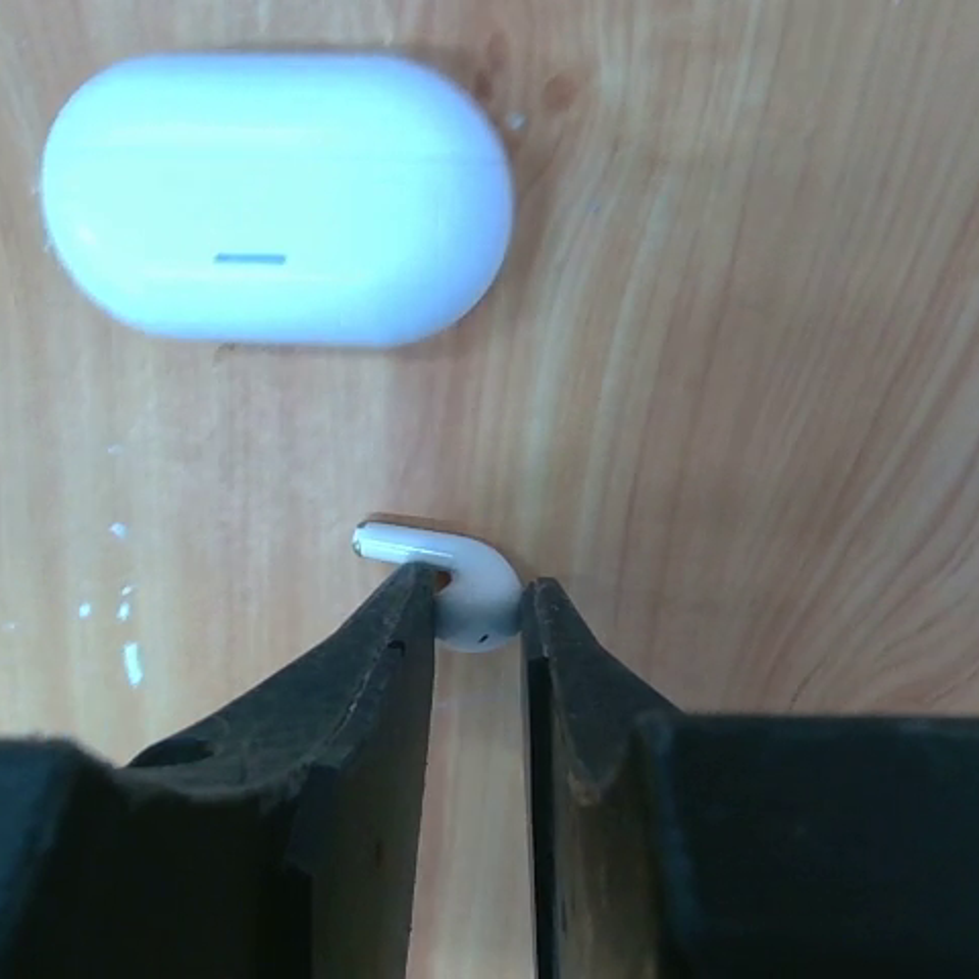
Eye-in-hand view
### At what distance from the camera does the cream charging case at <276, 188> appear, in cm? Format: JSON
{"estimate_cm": 12}

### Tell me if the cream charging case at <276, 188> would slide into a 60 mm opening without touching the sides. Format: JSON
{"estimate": true}

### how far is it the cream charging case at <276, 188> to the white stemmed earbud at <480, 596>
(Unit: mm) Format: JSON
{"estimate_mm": 73}

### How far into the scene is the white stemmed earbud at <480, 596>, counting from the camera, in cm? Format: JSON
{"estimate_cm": 15}

